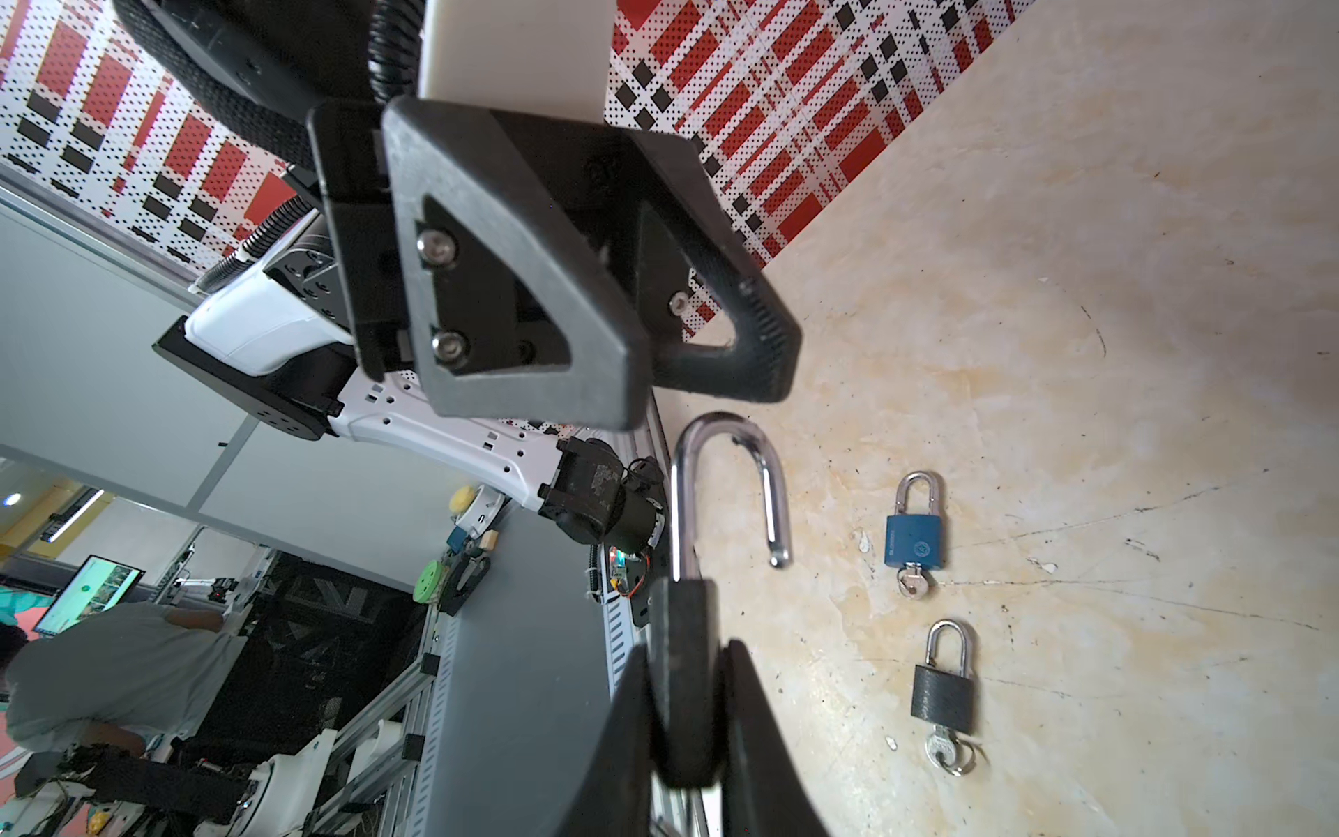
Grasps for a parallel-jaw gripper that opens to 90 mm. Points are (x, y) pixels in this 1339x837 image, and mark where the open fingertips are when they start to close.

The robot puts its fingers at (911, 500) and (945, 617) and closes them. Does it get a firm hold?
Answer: Yes

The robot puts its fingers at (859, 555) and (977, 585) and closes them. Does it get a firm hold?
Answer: Yes

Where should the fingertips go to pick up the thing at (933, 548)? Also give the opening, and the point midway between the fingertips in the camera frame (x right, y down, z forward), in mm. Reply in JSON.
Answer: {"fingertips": [[875, 553], [962, 557]], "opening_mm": 60, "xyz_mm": [173, 99, 342]}

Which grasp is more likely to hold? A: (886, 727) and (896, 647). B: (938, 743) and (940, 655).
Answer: B

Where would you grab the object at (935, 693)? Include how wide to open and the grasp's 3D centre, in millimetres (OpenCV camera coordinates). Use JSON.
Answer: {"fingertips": [[900, 683], [996, 718]], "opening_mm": 54, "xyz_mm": [164, 168, 289]}

